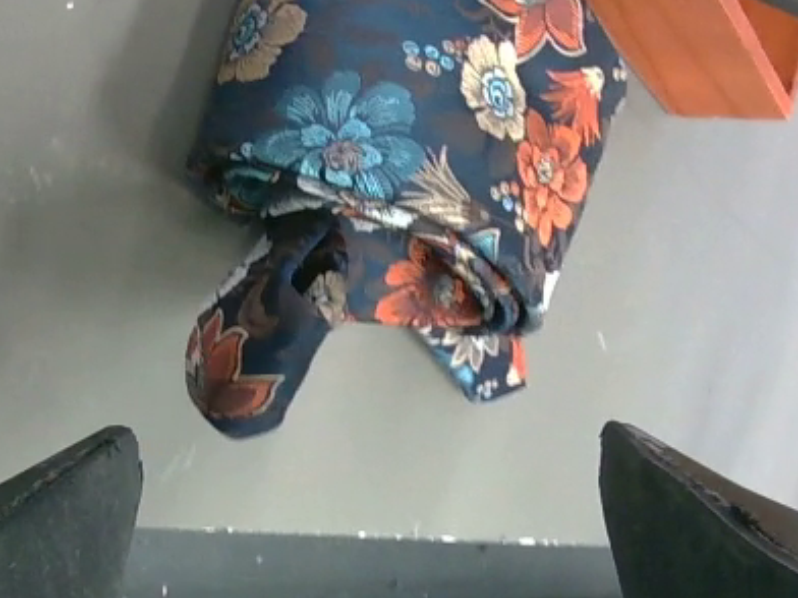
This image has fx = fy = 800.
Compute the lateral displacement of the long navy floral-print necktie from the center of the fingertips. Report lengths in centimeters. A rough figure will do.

1 centimeter to the right

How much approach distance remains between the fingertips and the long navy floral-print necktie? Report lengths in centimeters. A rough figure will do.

6 centimeters

